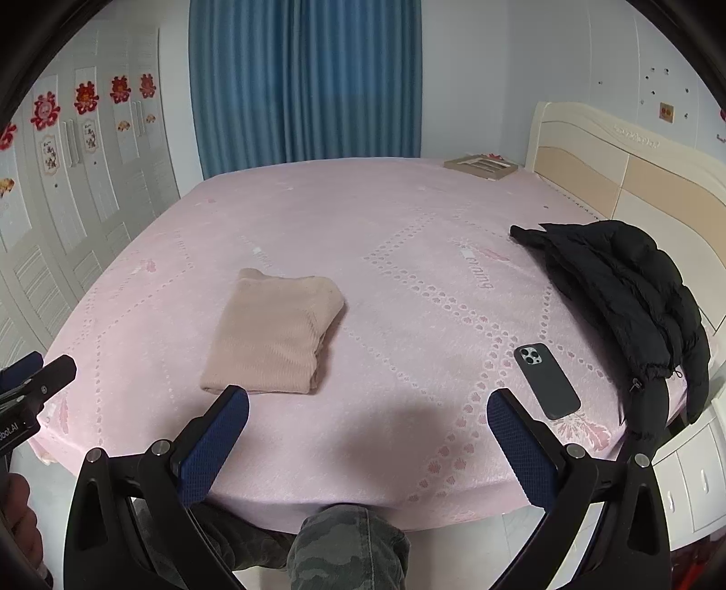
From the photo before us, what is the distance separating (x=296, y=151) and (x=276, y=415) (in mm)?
2160

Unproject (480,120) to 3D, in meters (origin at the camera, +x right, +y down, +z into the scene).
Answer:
(0.950, -1.614, 1.859)

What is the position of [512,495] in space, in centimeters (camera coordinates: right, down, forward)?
(19.8, 25.9, 28.8)

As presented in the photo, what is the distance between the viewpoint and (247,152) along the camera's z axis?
1.91m

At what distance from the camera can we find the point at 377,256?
65.9 centimetres

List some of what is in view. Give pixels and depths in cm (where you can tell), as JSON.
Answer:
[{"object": "pink bed", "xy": [409, 291], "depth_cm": 56.1}, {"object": "headboard", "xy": [635, 177]}, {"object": "beige knitted garment", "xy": [275, 334], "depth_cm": 39.7}, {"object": "flat box", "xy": [481, 166], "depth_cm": 141.6}, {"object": "black puffer jacket", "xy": [635, 291]}, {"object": "black phone", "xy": [547, 381], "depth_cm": 37.3}]

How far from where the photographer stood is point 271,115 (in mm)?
1723

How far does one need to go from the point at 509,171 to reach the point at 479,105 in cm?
93.5

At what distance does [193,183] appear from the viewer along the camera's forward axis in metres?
2.06

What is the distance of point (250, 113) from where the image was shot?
5.519 feet

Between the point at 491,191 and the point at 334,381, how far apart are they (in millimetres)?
1132

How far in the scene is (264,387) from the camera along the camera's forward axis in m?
0.36

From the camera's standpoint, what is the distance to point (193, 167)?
1958 millimetres

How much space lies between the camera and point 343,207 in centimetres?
90.2

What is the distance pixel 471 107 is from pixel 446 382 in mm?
2390

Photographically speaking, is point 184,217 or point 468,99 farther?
point 468,99

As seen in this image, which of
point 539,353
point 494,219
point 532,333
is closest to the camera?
point 539,353

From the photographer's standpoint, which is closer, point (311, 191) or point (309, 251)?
point (309, 251)
